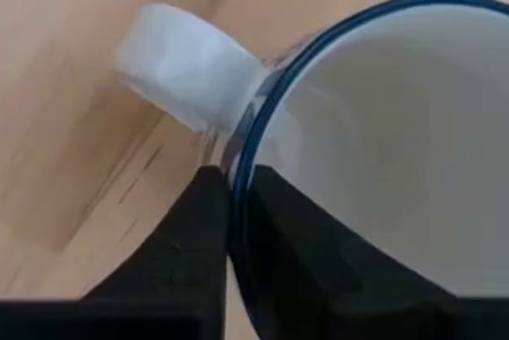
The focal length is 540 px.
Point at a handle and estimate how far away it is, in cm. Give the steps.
Location: (188, 68)
Edge pixels: (164, 108), (213, 27)
Size in the image = sqrt((213 - 164)**2 + (108 - 27)**2) = 95 px
True size ~ 2.0 cm
Distance = focal length * true size / size in the image = 540 * 2.0 / 95 = 11.4 cm
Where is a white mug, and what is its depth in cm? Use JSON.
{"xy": [440, 119], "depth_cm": 13.5}
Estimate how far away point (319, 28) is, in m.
0.226
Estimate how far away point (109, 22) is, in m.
0.190
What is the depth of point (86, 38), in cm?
18.6
